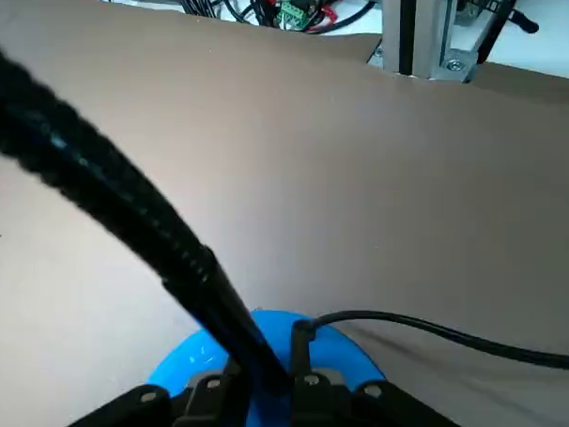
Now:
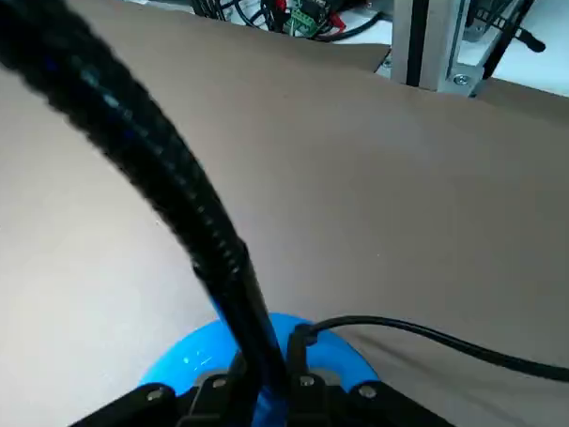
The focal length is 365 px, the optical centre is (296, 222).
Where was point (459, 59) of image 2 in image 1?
[452, 45]
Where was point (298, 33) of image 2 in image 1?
[288, 26]
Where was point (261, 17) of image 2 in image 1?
[251, 12]
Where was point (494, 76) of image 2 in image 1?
[489, 60]
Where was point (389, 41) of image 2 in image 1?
[380, 30]
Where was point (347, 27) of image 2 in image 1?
[339, 18]
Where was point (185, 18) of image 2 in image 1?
[175, 17]
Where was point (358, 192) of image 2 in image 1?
[353, 186]
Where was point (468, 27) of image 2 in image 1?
[460, 11]
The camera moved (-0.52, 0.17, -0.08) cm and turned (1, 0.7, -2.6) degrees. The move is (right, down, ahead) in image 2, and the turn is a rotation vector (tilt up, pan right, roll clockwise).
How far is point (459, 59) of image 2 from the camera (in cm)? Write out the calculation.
In image 1: (452, 45)
Lens distortion: small
With the camera's turn undone = (452, 45) rotated by (-1, -0.7, 2.6) degrees = (453, 61)
Shift in x = 453 - 459 = -6 px, too small to triangulate
Estimated depth ~ 30.3 cm
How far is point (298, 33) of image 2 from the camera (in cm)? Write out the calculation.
In image 1: (288, 26)
Lens distortion: small
With the camera's turn undone = (288, 26) rotated by (-1, -0.7, 2.6) degrees = (292, 34)
Shift in x = 292 - 298 = -6 px, too small to triangulate
Estimated depth ~ 36.2 cm
